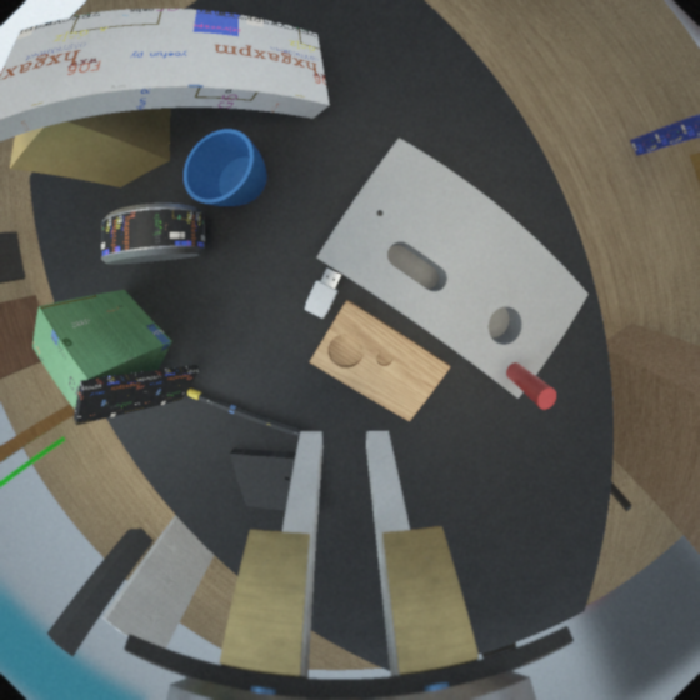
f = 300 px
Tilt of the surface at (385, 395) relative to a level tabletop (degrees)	0°
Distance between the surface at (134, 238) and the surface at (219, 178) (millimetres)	95 mm
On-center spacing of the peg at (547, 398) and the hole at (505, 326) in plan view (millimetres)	36 mm
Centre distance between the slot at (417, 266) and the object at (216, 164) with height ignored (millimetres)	155 mm
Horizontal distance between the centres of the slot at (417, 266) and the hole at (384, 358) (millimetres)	72 mm
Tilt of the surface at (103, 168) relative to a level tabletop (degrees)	90°
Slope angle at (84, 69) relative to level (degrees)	44°
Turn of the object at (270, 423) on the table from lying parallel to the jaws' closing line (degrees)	17°
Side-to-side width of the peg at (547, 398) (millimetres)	14 mm
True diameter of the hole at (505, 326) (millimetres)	27 mm
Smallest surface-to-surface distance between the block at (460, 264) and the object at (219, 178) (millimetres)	68 mm
